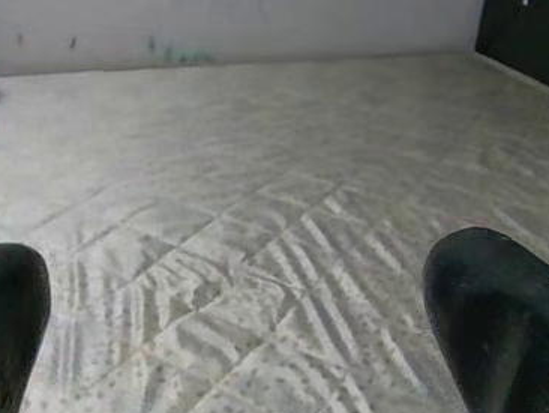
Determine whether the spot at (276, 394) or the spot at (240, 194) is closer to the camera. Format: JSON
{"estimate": "spot at (276, 394)"}
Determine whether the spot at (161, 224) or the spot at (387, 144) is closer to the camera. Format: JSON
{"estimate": "spot at (161, 224)"}
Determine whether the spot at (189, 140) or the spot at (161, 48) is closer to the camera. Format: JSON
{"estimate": "spot at (189, 140)"}
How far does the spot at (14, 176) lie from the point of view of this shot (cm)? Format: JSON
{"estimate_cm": 92.4}
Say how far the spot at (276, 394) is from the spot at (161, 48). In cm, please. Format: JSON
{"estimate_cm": 105.4}
